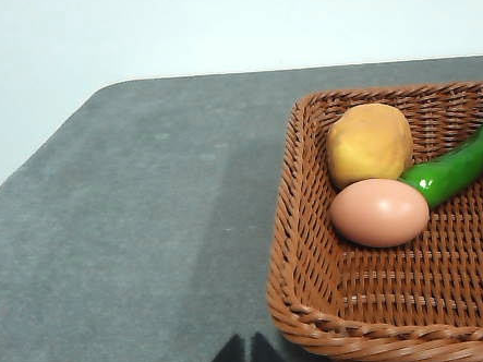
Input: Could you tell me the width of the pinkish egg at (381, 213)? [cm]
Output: I'd put it at 4.2 cm.
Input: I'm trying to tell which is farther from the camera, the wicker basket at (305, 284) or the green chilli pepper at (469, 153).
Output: Probably the green chilli pepper.
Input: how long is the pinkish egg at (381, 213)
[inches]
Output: 2.3 in end to end.
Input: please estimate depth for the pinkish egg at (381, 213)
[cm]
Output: Looks like 29.7 cm.
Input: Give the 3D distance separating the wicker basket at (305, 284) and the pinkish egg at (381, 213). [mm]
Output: Roughly 80 mm.
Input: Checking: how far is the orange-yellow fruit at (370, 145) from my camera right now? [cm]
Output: The orange-yellow fruit at (370, 145) sits about 33.8 cm away.
